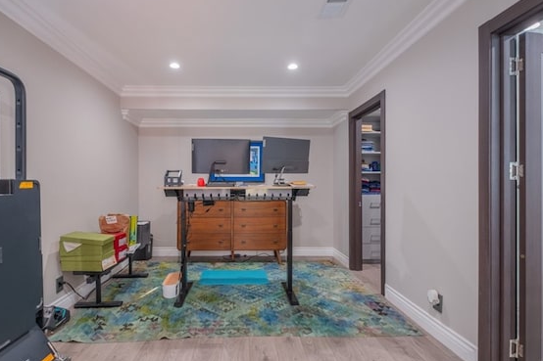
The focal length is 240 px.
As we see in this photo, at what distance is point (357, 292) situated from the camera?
2860mm

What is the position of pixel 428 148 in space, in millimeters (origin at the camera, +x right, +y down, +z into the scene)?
(1315, -272, 2133)

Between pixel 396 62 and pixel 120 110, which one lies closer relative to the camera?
pixel 396 62

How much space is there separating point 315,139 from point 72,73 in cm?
345

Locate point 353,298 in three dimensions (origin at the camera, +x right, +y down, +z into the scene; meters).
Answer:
(0.88, 1.30, 2.69)

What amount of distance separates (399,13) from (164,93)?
2.89 meters

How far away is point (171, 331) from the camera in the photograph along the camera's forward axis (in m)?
2.00

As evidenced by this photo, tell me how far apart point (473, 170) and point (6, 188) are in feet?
10.1

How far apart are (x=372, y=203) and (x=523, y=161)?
2.32 meters

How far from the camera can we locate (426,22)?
6.86ft

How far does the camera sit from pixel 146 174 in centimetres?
399

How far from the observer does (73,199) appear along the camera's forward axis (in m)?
2.36

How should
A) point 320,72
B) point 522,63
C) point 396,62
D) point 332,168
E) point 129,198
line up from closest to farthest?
point 522,63 < point 396,62 < point 320,72 < point 129,198 < point 332,168

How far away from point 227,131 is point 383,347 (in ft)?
11.4

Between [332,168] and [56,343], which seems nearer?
[56,343]

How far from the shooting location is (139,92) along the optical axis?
3.31 meters

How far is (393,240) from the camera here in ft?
8.45

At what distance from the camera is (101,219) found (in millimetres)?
2588

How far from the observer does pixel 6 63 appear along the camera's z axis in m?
1.69

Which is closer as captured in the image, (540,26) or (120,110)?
(540,26)

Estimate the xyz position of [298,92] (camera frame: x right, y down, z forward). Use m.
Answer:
(0.37, -1.27, 3.50)

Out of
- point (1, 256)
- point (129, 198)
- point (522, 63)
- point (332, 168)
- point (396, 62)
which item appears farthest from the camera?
point (332, 168)

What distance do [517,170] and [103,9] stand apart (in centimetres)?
315
